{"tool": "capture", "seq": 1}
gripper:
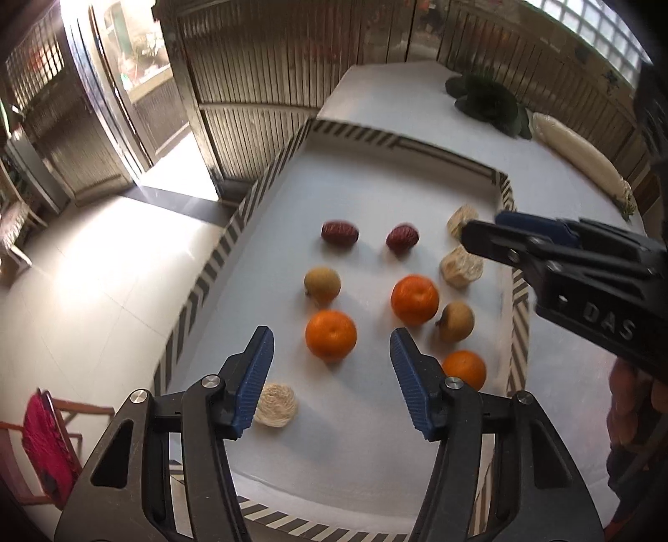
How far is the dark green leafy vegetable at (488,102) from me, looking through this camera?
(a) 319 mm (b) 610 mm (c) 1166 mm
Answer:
(a)
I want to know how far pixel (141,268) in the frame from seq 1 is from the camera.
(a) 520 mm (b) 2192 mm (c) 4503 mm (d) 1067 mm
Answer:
(d)
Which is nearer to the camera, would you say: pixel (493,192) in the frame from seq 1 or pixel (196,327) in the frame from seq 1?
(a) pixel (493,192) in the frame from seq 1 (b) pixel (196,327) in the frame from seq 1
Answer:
(b)
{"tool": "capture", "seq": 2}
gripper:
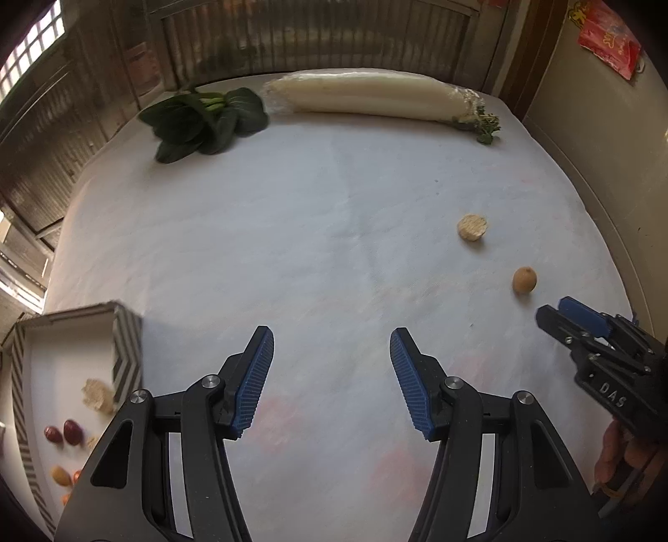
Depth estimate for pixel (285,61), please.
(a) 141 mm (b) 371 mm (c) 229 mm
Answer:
(b)
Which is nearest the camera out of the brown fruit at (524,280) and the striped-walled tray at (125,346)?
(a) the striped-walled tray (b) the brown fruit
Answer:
(a)
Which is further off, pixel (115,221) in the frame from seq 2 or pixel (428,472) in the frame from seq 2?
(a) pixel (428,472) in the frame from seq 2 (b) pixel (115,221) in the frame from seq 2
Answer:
(b)
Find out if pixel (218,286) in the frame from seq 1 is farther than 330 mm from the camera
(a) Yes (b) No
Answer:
(b)
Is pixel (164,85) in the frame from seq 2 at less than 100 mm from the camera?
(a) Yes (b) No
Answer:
(b)
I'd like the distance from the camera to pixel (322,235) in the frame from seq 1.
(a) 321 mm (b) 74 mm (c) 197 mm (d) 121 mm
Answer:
(c)
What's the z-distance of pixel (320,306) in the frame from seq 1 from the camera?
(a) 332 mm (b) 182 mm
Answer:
(b)
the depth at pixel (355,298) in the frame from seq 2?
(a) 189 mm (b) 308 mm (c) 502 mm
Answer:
(a)
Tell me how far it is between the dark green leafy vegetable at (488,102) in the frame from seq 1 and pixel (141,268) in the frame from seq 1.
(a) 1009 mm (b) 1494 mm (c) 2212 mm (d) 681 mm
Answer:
(b)
